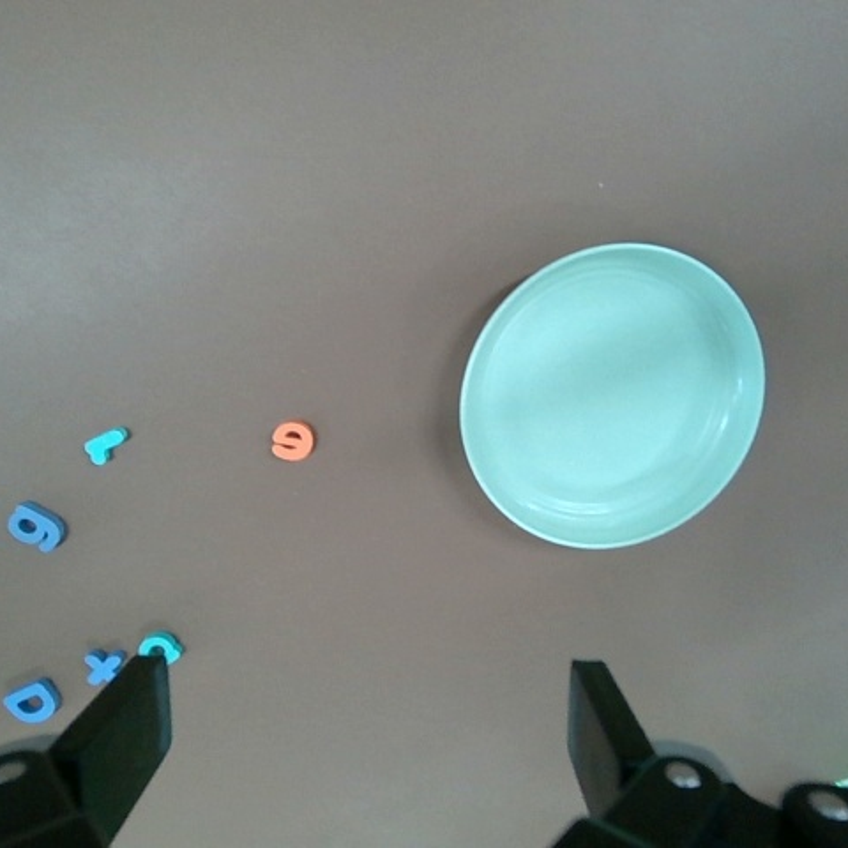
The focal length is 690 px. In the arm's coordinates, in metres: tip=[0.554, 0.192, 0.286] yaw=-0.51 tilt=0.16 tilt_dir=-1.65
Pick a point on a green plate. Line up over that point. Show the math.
Green plate: pixel (610, 396)
Spot straight below the gripper: (369, 403)
Gap right in the picture ≈ 0.158 m
Gap up in the picture ≈ 0.002 m
Picture right, in the arm's axes = (cos(yaw), sin(yaw)) = (cos(-0.51), sin(-0.51)) = (0.873, -0.488)
Picture up, in the arm's axes = (-sin(yaw), cos(yaw)) = (0.488, 0.873)
Move = gap right * picture right + gap up * picture up = 0.158 * (0.873, -0.488) + 0.002 * (0.488, 0.873) = (0.139, -0.075) m
New position = tip + move = (0.554, 0.192) + (0.139, -0.075) = (0.693, 0.117) m
Length of the move = sqrt(0.139^2 + (-0.075)^2) = 0.158 m
Lined up before the move (within 0.02 m)? 0.158 >= 0.02, so no
